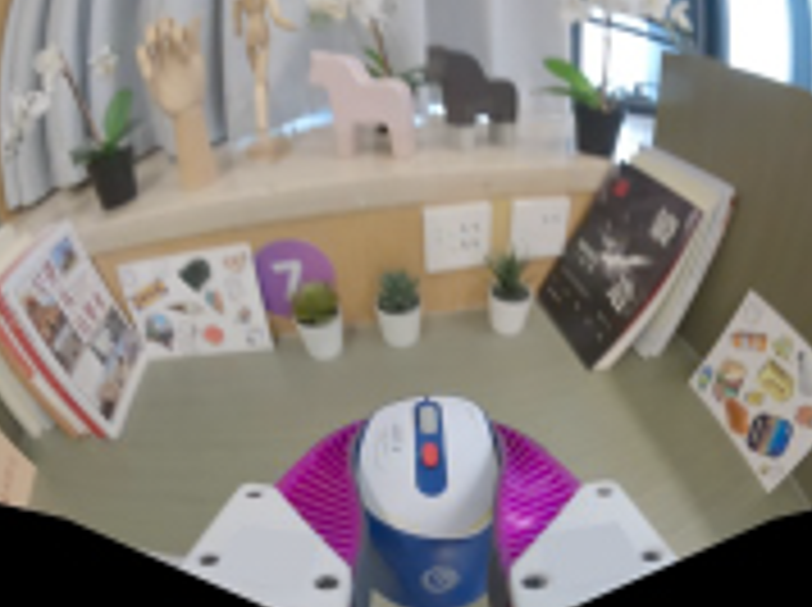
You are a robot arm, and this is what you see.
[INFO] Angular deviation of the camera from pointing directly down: 54°
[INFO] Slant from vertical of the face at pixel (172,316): 10°
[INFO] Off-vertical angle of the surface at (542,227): 4°
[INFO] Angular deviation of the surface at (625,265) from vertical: 25°
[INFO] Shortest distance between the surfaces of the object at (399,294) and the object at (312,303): 5 centimetres
